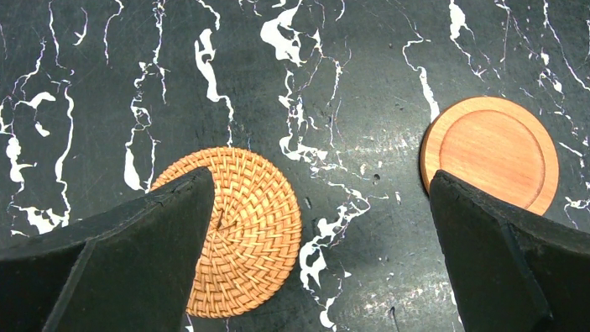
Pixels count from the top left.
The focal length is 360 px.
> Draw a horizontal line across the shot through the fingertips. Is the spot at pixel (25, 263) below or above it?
below
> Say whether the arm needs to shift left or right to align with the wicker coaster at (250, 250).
left
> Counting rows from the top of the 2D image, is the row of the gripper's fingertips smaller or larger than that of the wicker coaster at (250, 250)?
smaller
